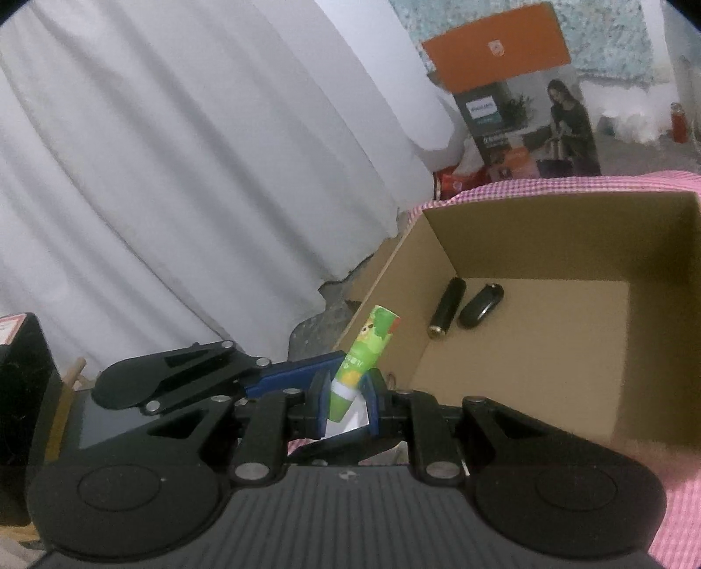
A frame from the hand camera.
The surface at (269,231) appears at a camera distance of 1.21m.
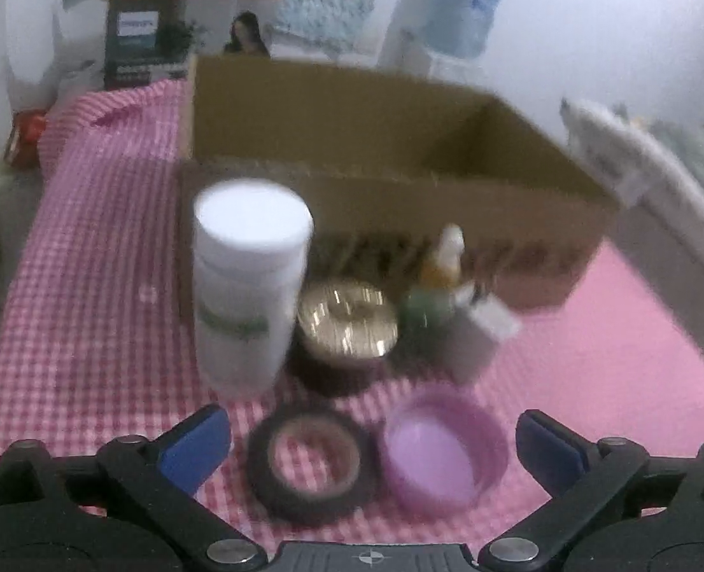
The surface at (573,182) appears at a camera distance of 0.36m.
